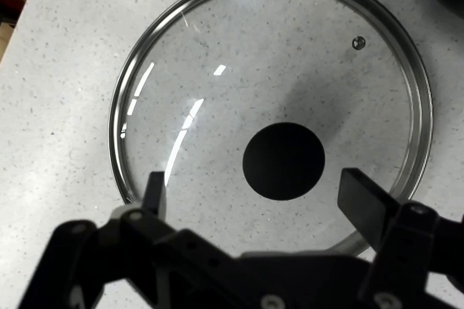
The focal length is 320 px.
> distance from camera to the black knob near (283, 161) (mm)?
Looks like 228 millimetres.
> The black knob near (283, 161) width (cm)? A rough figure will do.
Probably around 6 centimetres.
